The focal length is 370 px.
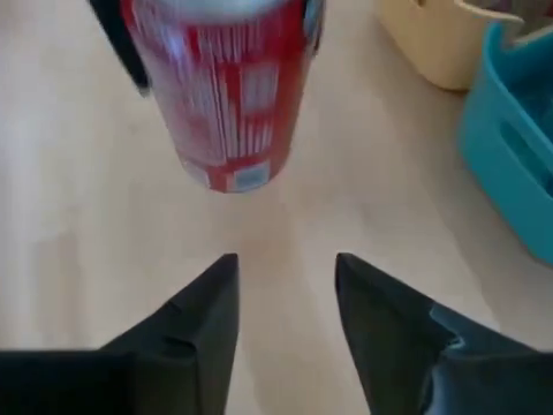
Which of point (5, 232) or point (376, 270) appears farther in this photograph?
point (5, 232)

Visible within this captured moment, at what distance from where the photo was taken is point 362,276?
0.09m

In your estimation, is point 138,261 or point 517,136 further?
point 138,261

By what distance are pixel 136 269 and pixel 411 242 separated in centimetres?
17.5

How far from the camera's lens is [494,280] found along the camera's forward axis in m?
0.22

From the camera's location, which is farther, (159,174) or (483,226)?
(159,174)

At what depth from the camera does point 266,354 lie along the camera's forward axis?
21.5cm

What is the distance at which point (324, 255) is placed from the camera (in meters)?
0.23

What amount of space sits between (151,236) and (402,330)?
20.7 centimetres

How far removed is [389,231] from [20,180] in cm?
27.0

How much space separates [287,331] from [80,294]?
0.447 feet

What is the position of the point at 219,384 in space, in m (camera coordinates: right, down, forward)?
(-0.011, 0.034, 0.071)

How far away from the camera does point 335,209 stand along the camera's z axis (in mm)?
244

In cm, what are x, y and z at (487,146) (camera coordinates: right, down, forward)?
(12.0, -3.4, 21.6)

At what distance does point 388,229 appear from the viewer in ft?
0.77

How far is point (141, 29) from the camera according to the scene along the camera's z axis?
9.0 centimetres

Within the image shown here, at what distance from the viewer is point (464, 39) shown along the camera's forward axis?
0.743 feet
